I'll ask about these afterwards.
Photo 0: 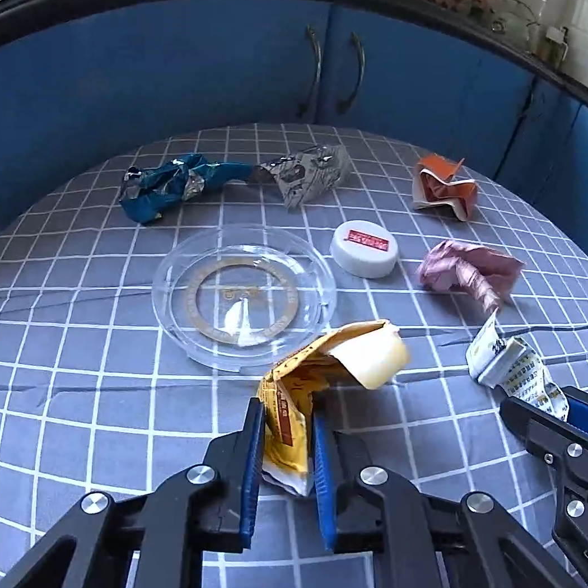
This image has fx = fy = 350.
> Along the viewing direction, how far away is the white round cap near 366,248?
186 mm
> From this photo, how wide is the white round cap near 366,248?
40 mm
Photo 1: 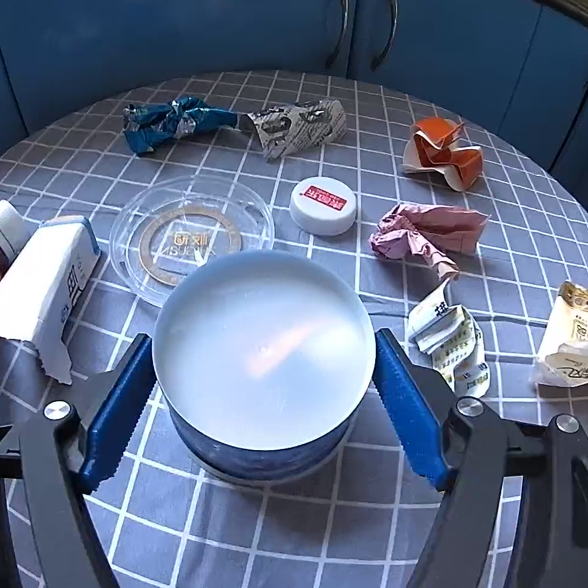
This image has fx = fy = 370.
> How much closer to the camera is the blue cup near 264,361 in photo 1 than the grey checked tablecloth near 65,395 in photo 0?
22 mm
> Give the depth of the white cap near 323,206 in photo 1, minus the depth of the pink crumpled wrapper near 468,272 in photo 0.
46 mm
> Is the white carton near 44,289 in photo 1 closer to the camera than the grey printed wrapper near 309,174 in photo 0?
Yes
